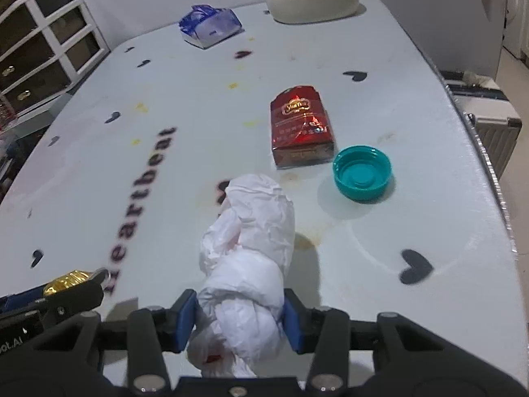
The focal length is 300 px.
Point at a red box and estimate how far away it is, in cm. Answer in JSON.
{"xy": [300, 129], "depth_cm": 26.2}
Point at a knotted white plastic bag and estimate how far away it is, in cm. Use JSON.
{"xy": [246, 248], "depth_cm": 13.9}
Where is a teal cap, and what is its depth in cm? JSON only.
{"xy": [361, 169], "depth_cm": 24.0}
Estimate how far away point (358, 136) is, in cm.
27.2
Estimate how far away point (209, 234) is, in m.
0.153
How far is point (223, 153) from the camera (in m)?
0.311
